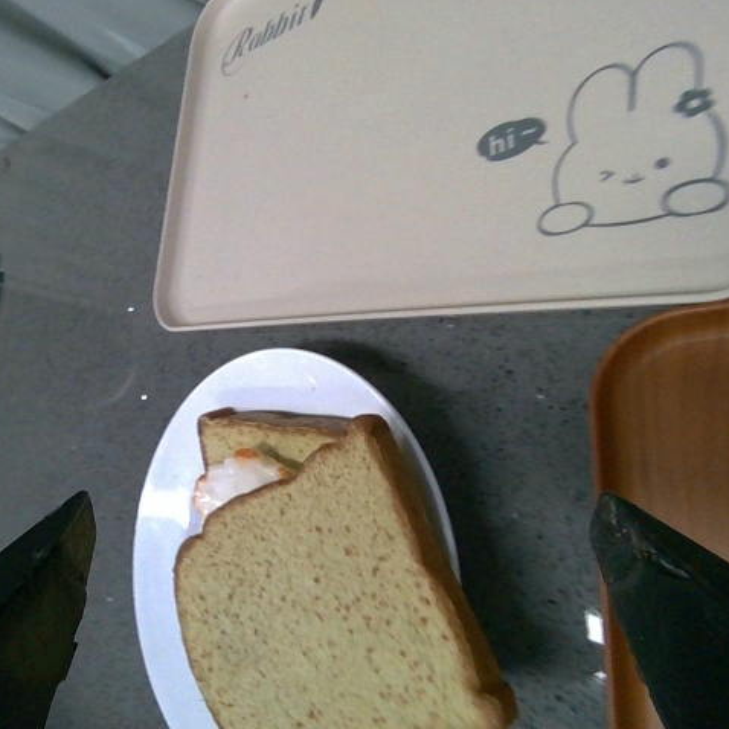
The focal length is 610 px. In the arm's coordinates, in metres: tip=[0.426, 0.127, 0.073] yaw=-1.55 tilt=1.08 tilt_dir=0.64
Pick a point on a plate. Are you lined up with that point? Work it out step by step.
Plate: pixel (160, 517)
Going straight down, the gripper lands at: (656, 529)
Offset right in the image ≈ -0.272 m
Offset up in the image ≈ 0.008 m
Image right, in the arm's axes = (cos(yaw), sin(yaw)) = (cos(-1.55), sin(-1.55)) = (0.021, -1.000)
Image up, in the arm's axes = (-sin(yaw), cos(yaw)) = (1.000, 0.021)
Move = offset right * image right + offset up * image up = -0.272 * (0.021, -1.000) + 0.008 * (1.000, 0.021) = (0.002, 0.272) m
Target = tip + move = (0.426, 0.127) + (0.002, 0.272) = (0.428, 0.399) m
Length of the move = sqrt(0.002^2 + 0.272^2) = 0.272 m
Lined up (within 0.02 m)? 0.272 >= 0.02, so no
